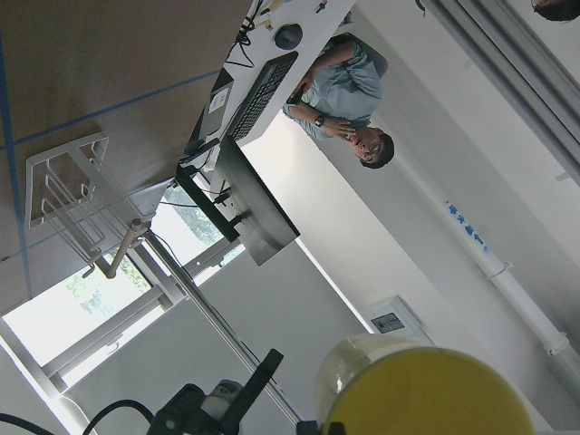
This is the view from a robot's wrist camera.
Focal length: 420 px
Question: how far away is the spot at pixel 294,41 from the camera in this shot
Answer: Roughly 1.141 m from the viewpoint.

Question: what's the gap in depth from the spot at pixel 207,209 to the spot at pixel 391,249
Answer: Approximately 1.188 m.

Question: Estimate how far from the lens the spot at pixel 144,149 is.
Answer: Looks like 0.882 m.

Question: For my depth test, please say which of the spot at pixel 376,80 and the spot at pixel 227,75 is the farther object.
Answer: It's the spot at pixel 376,80.

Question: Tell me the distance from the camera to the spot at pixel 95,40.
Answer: I'd estimate 0.518 m.

